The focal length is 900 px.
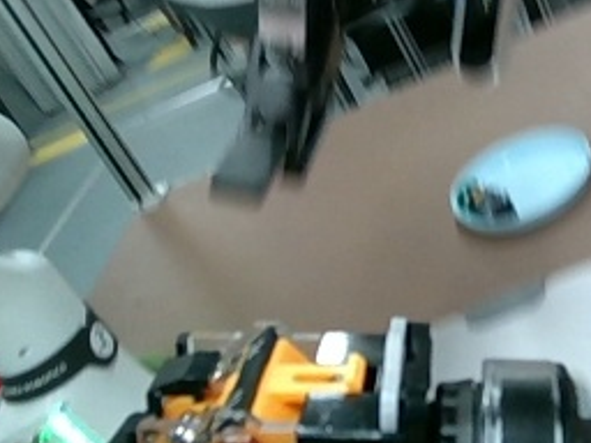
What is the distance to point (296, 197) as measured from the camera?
1.40 m

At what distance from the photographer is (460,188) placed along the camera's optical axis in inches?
43.72

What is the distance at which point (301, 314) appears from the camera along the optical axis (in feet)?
3.68

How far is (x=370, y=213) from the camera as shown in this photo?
123.6 centimetres

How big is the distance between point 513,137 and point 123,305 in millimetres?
631

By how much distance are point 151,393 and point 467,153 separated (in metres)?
1.13

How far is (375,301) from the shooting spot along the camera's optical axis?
1060mm

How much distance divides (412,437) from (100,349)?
944mm

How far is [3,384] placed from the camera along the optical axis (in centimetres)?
102.1

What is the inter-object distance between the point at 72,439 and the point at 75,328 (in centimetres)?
11.7

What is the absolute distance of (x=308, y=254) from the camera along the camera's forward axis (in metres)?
1.23

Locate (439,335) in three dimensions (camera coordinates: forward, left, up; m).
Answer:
(0.671, -0.109, -0.085)

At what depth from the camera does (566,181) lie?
1024mm

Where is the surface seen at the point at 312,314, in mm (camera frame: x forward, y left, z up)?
(1106, -24, -111)

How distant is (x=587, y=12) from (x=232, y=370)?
1416 mm

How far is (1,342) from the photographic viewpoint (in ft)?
3.22

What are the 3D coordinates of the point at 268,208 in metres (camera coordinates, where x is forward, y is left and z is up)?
(1.418, 0.037, 0.022)

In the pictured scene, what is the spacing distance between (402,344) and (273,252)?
114.6 cm
